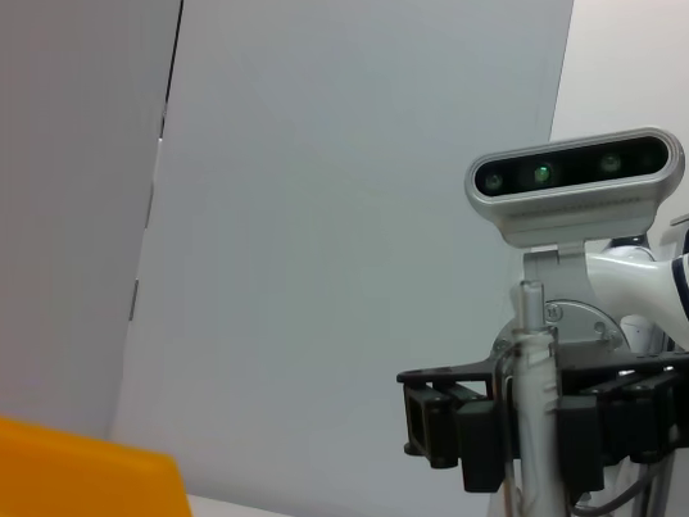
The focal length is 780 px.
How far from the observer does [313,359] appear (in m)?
0.793

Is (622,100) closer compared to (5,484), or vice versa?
(5,484)

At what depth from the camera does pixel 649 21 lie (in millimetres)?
2300

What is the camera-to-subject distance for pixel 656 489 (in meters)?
1.905

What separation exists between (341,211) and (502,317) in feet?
0.629

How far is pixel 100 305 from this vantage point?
30.38 inches

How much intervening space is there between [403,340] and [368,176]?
169 mm

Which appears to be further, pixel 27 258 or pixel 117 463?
pixel 27 258

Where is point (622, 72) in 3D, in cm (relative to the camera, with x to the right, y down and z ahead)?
(81.6, -54.6, 231.1)

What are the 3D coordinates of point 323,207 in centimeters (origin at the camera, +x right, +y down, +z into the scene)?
(-2.1, -5.2, 79.6)

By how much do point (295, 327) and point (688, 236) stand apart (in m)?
1.704

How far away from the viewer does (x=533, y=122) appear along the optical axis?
0.759 meters

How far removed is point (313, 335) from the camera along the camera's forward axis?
2.604 feet

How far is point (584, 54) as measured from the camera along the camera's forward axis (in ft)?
7.658

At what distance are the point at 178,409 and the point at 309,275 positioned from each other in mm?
199

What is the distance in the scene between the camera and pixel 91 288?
749mm

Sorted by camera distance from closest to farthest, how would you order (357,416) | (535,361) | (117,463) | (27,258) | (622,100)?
(535,361) < (117,463) < (27,258) < (357,416) < (622,100)

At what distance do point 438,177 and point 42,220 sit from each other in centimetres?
36.4

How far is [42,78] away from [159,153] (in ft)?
0.685

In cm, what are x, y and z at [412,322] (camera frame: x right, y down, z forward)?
(6.8, 6.4, 77.3)

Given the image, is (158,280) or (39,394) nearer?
(39,394)

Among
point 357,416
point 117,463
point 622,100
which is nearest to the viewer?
point 117,463

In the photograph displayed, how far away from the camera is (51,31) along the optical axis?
632 millimetres
